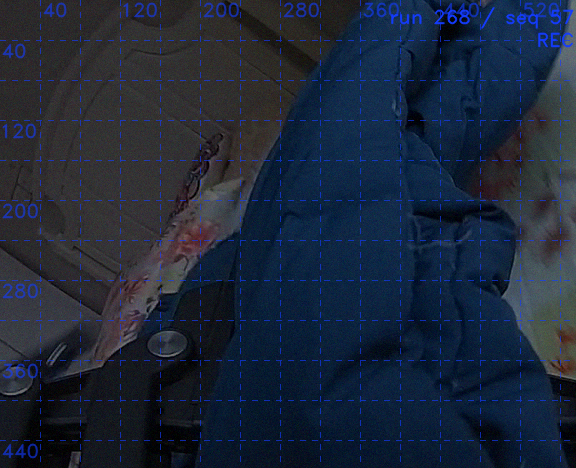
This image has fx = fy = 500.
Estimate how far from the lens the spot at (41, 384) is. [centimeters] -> 8 cm.
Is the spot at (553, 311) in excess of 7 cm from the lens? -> Yes.
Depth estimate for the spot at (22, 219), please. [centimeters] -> 214 cm.
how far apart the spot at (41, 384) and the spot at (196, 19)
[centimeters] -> 139 cm.
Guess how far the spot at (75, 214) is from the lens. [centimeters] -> 197 cm.
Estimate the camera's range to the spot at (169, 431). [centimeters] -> 7 cm.
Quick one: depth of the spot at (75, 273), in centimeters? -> 231 cm.
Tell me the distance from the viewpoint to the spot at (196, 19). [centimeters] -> 130 cm.
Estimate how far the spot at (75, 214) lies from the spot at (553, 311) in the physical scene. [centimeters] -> 206 cm.
